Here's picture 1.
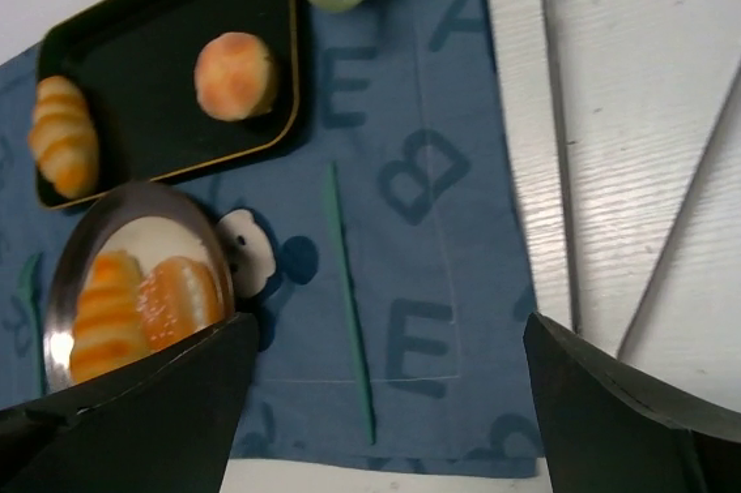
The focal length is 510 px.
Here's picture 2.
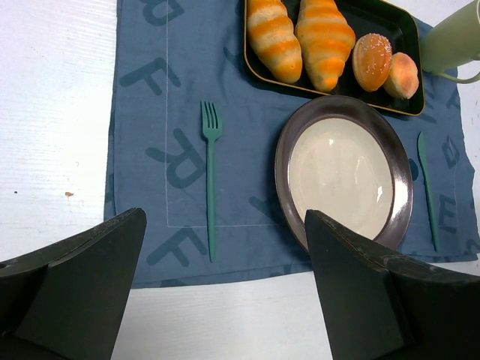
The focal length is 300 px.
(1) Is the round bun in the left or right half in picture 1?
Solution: left
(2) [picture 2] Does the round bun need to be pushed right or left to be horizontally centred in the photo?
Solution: left
